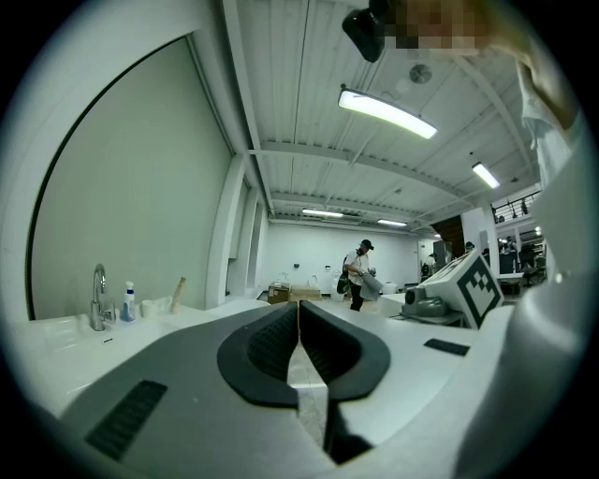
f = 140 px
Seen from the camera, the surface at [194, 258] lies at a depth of 1.14 m.
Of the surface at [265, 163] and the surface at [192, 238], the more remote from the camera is the surface at [265, 163].
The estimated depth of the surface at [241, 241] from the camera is 2.36 m.
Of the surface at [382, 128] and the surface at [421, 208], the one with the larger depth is the surface at [421, 208].
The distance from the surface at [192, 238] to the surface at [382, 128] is 2.48 m.
